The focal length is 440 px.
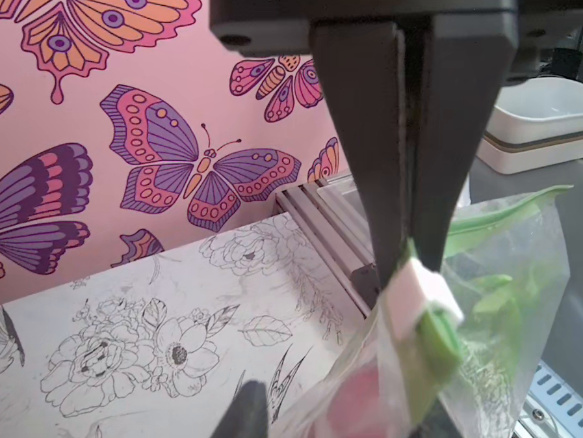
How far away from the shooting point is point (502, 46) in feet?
0.308

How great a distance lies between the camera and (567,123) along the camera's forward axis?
678mm

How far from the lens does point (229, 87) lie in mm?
589

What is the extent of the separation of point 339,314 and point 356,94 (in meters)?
0.439

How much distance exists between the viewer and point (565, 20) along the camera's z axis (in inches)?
4.34

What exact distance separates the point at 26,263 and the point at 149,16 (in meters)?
0.333

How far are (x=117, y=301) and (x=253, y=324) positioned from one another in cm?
17.1

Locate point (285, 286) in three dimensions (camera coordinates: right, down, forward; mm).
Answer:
(-5, 74, 563)

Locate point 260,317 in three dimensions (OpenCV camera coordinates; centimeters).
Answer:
(-3.2, 10.2, 52.8)

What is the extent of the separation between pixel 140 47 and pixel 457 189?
19.72 inches

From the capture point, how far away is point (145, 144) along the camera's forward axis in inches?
23.02

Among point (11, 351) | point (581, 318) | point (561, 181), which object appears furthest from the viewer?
point (561, 181)

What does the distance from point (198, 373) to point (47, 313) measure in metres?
0.211

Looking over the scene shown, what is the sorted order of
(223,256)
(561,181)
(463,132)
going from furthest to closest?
(561,181)
(223,256)
(463,132)

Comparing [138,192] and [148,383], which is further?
[138,192]

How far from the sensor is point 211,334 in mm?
517

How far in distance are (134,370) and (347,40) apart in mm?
463

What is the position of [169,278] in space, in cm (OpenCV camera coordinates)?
(-15.1, 6.6, 58.9)

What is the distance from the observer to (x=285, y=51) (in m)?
0.118

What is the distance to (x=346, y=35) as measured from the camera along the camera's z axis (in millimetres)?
99

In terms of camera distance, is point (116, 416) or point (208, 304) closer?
point (116, 416)

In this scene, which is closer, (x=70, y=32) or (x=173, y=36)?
(x=70, y=32)

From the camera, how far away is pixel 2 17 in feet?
1.508
